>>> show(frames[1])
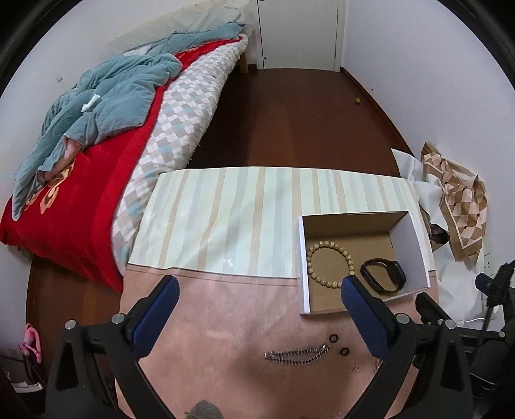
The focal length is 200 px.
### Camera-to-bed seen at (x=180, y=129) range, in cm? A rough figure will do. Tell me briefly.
Close to 47 centimetres.

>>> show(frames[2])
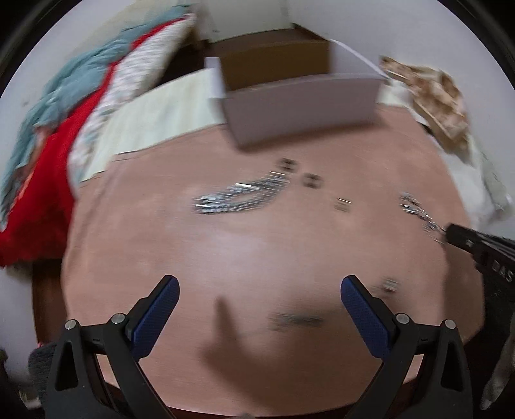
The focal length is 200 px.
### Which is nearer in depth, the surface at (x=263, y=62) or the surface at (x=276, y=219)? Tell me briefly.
the surface at (x=276, y=219)

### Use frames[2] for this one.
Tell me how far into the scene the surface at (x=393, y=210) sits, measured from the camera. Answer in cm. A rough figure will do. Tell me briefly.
The surface at (x=393, y=210) sits about 16 centimetres away.

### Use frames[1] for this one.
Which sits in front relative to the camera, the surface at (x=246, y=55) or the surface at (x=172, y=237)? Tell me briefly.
The surface at (x=172, y=237), by the look of it.

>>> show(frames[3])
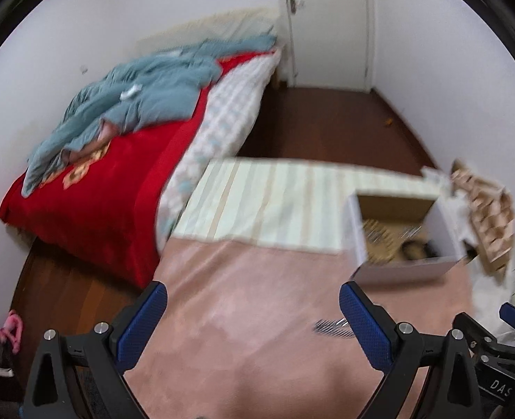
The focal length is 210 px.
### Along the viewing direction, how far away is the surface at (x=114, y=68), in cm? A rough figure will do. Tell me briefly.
I'd say 91 centimetres.

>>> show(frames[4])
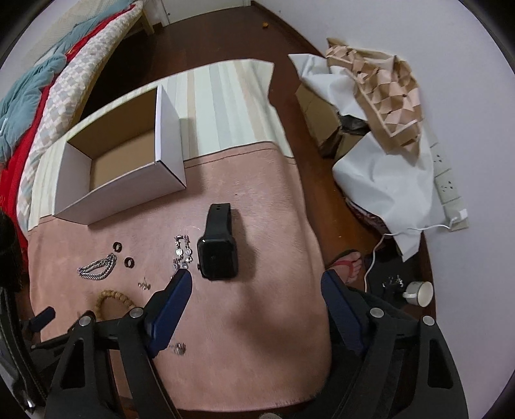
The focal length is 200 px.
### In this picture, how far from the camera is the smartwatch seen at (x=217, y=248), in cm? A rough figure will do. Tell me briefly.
I'd say 16 centimetres.

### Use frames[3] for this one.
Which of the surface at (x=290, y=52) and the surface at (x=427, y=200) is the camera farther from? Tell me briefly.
My answer is the surface at (x=290, y=52).

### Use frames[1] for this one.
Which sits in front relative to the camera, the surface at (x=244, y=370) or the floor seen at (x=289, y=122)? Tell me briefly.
It's the surface at (x=244, y=370).

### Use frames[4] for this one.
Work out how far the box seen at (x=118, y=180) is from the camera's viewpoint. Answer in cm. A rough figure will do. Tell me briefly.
Roughly 16 centimetres from the viewpoint.

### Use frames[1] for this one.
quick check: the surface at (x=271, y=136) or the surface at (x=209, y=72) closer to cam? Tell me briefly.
The surface at (x=209, y=72) is nearer.

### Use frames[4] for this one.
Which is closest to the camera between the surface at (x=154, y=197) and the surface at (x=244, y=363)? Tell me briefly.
The surface at (x=244, y=363) is closer.

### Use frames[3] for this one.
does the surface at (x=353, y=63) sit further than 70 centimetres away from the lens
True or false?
true

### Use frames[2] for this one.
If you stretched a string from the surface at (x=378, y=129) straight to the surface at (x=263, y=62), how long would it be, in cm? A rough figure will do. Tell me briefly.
Close to 18 centimetres.

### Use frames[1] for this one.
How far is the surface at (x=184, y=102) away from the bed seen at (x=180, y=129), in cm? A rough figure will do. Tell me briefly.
About 14 centimetres.

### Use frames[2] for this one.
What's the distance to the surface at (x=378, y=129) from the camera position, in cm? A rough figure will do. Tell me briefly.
I'd estimate 19 centimetres.

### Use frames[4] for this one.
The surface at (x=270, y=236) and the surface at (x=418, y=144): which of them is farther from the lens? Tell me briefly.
The surface at (x=418, y=144) sits farther back.

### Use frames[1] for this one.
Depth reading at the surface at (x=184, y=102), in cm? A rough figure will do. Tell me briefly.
53 centimetres or so.

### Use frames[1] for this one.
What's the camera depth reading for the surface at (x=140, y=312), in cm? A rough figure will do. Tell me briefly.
Roughly 7 centimetres from the viewpoint.

